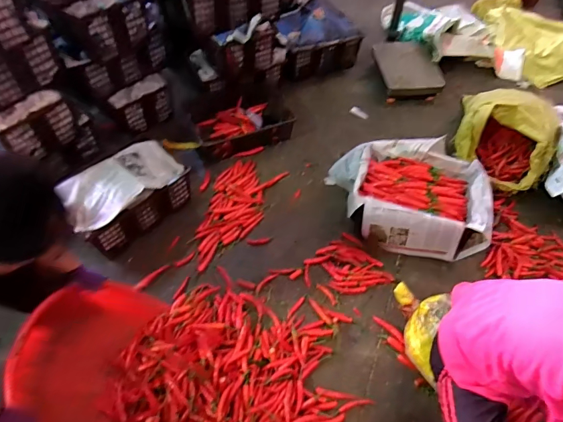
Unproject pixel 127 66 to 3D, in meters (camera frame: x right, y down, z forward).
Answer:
(-0.628, -0.589, 1.596)

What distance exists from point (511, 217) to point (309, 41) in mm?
1239

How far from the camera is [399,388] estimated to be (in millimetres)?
1172

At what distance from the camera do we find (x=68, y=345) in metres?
1.14

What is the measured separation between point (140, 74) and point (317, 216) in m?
0.98

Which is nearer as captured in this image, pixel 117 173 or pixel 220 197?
pixel 117 173

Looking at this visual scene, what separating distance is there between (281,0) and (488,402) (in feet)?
6.53

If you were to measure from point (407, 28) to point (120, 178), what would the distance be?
1765 mm

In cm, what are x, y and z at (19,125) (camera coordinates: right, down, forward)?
(-87.1, -28.5, 132.0)

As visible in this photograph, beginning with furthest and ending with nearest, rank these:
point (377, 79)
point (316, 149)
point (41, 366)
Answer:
point (377, 79)
point (316, 149)
point (41, 366)

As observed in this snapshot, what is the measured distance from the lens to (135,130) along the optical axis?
172.6cm

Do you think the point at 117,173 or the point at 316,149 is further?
the point at 316,149

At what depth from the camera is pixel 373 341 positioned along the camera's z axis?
50.62 inches

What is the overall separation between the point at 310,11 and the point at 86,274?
1.67 m

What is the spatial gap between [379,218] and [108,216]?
0.94 metres

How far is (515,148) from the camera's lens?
160.0 cm

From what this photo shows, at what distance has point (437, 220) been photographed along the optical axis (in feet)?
4.47

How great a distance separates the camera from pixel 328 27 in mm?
1942

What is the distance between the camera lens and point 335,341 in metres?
1.27

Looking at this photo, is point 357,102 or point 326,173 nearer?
point 326,173

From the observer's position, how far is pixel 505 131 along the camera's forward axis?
164.3 cm

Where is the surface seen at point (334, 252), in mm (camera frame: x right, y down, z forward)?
(203, 156, 1449)

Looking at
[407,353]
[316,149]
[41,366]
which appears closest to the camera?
[41,366]
